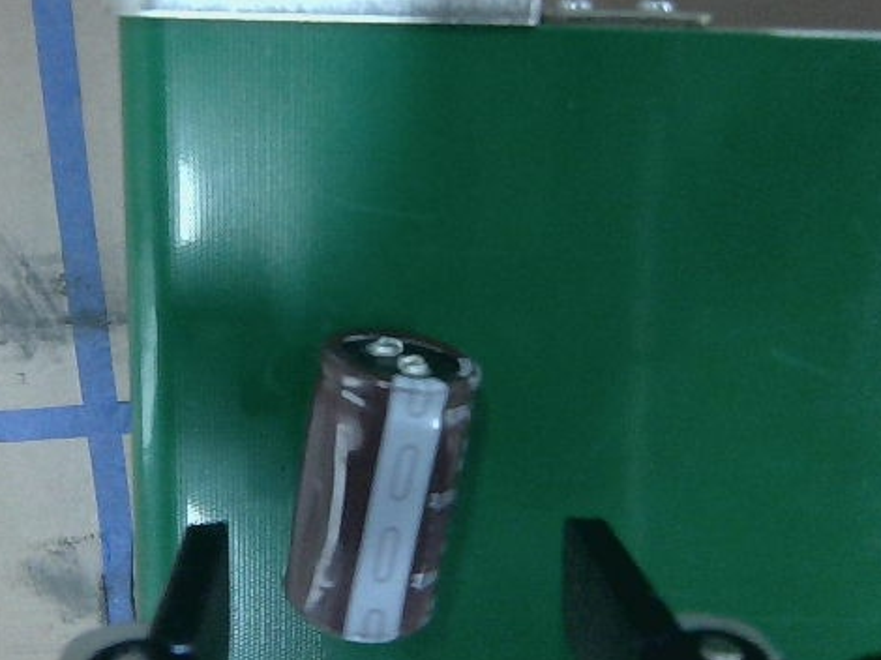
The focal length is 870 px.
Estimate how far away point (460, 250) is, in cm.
17.4
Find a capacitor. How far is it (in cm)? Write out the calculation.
Pixel: (385, 449)
Edge pixels: (348, 640), (407, 336)
Size in pixels = sqrt((407 - 348)**2 + (640 - 336)**2) = 310 px
Physical size ~ 6.1 cm
Depth = focal length * physical size / size in pixels = 870 * 6.1 / 310 = 17.1 cm
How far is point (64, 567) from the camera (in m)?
0.266
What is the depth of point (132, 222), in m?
0.177
